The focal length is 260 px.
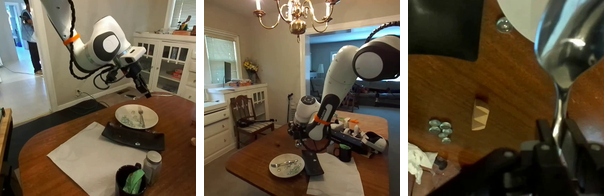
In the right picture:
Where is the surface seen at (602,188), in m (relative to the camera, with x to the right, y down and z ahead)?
(0.037, 0.035, 0.099)

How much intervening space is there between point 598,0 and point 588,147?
0.230ft

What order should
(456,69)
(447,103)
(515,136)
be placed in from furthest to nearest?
(515,136) > (447,103) > (456,69)

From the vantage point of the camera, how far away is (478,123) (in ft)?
1.490

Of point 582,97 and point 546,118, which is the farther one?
point 546,118

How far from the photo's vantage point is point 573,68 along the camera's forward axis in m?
0.141

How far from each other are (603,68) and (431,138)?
354mm

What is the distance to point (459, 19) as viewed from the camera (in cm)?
28.7

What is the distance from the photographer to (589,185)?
0.387 feet

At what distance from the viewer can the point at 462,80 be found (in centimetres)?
39.6

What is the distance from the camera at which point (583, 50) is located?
0.447 ft

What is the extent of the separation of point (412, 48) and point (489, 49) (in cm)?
9.9

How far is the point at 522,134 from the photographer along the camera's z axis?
0.541 metres

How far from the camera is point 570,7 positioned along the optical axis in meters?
0.126

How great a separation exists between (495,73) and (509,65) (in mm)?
26

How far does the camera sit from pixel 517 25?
0.292 meters

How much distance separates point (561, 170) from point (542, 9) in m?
0.230

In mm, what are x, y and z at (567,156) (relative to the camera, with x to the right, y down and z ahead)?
(36, 34, 150)

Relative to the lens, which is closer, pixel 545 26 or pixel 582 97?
pixel 545 26

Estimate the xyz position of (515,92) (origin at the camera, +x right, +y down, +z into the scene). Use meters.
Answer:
(0.015, -0.009, 0.427)

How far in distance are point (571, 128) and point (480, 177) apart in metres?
0.071

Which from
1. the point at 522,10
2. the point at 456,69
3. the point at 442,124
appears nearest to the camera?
the point at 522,10

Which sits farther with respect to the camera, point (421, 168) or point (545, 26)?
point (421, 168)
